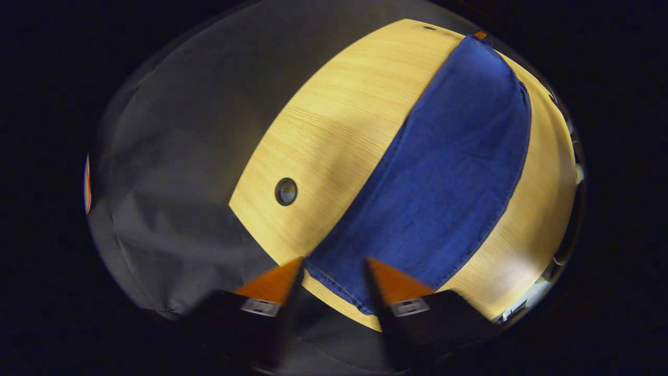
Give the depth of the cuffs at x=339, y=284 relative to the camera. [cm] 20.9
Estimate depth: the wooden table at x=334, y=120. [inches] 9.8
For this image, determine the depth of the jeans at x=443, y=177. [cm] 17.5
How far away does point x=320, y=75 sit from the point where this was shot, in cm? 26.8
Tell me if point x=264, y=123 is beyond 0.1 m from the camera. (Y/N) Y
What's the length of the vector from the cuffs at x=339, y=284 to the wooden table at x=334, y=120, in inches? 11.4
